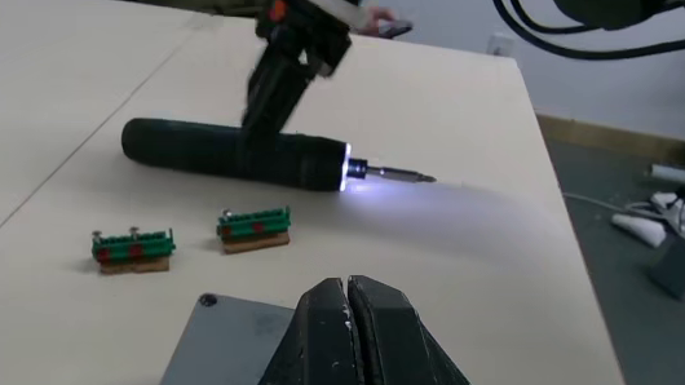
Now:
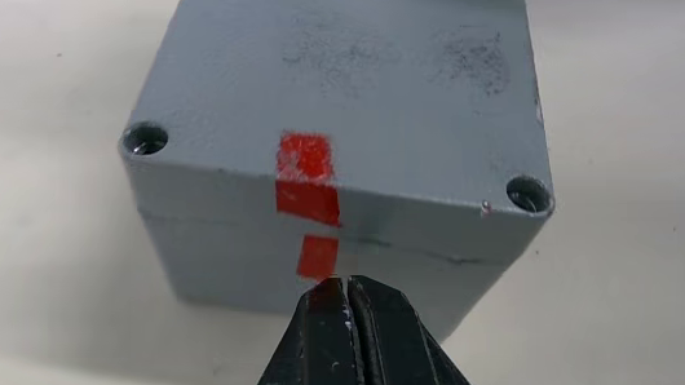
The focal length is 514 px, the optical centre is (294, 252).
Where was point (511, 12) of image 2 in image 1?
hidden
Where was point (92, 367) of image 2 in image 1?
out of view
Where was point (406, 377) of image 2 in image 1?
on the gripper
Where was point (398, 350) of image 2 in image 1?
on the gripper
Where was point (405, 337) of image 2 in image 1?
on the gripper
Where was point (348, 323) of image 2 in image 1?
on the gripper
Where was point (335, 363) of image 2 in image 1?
on the gripper
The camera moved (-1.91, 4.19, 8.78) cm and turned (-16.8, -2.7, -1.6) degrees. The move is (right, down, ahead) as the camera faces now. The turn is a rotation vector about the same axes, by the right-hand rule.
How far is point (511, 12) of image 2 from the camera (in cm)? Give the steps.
In image 1: hidden, so can't triangulate
Estimated depth ≈ 11.1 cm
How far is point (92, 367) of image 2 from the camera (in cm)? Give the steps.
In image 1: out of view, so can't triangulate
Estimated depth ≈ 12.9 cm
